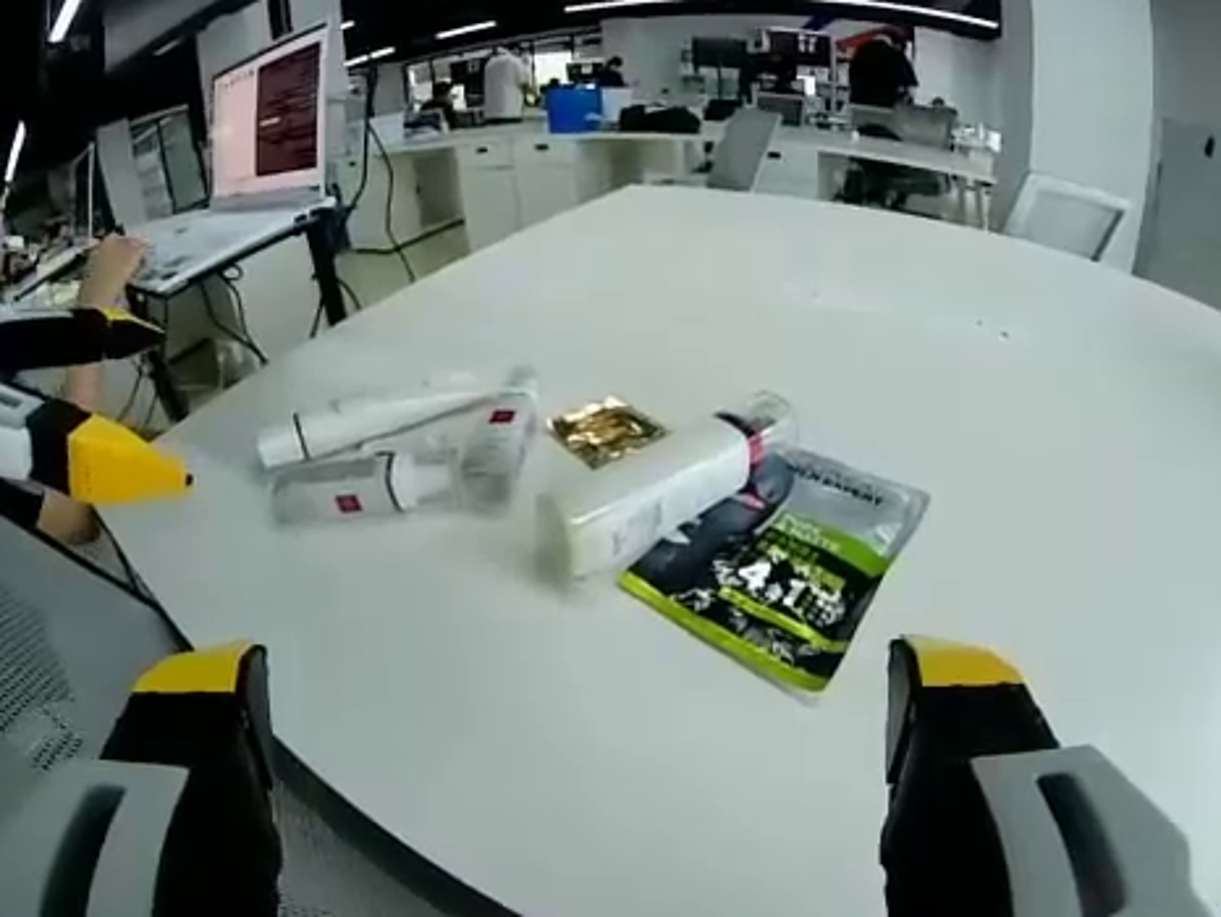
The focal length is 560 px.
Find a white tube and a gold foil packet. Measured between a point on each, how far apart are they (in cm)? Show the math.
White tube: at (601, 520), depth ≈ 25.8 cm
Gold foil packet: at (601, 430), depth ≈ 38.1 cm
Gap in the image plane ≈ 3.7 cm
Depth gap = 38.1 - 25.8 = 12.3 cm
Straight-line distance = sqrt(gap in the image plane^2 + depth gap^2) = sqrt(3.7^2 + 12.3^2) = 12.8 cm
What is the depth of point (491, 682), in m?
0.222
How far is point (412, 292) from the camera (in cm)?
67.5
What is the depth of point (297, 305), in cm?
202.3
